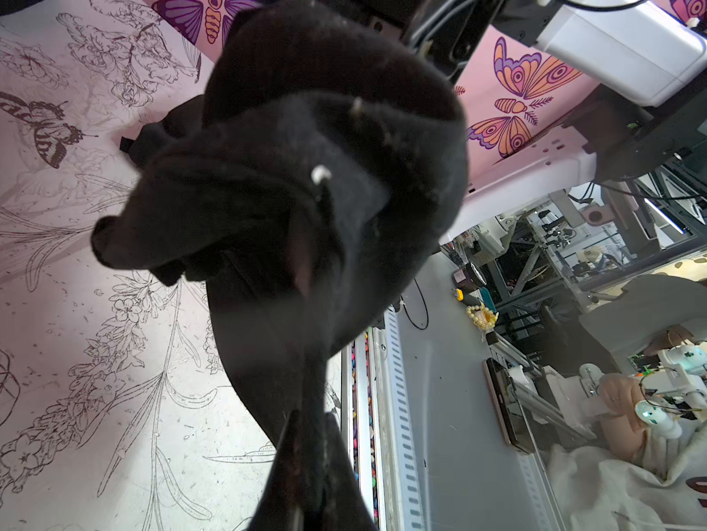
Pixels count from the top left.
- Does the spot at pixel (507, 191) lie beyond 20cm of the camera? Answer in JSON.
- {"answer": true}
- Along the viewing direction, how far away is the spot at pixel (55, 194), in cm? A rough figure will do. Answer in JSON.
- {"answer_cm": 23}
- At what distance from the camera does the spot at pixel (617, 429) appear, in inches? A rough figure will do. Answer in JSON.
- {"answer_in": 35}
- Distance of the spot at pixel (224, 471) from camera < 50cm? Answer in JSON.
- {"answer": true}
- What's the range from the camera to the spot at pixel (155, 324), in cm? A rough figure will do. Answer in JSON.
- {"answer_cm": 25}
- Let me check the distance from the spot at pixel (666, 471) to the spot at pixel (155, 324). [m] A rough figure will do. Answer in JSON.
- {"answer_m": 1.13}
